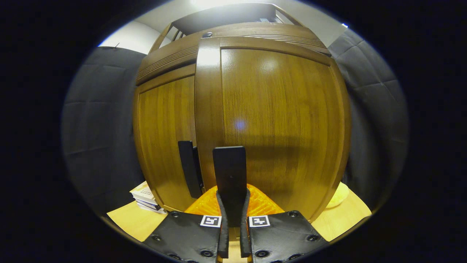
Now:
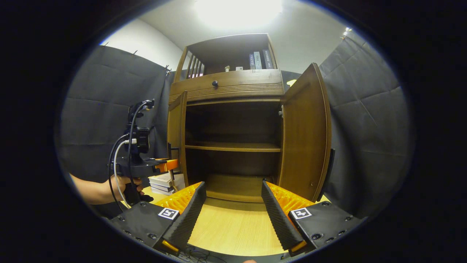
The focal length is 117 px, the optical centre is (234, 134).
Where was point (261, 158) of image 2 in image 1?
hidden
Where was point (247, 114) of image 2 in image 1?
hidden
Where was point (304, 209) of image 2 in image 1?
on the gripper
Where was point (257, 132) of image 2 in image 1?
hidden
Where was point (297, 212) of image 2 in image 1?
on the gripper
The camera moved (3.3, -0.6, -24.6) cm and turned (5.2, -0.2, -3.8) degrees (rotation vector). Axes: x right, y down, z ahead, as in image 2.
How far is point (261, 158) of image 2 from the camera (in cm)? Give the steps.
Match in image 1: hidden, so can't triangulate
Depth by eye ≈ 77.7 cm
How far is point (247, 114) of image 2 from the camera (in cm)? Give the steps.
Match in image 1: hidden, so can't triangulate
Depth by eye ≈ 74.1 cm
